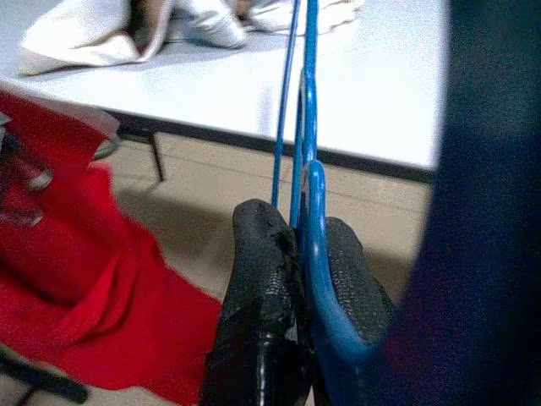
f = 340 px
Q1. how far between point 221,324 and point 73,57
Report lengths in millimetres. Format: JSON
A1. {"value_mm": 397}

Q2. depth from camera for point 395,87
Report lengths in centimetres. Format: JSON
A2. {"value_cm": 32.1}

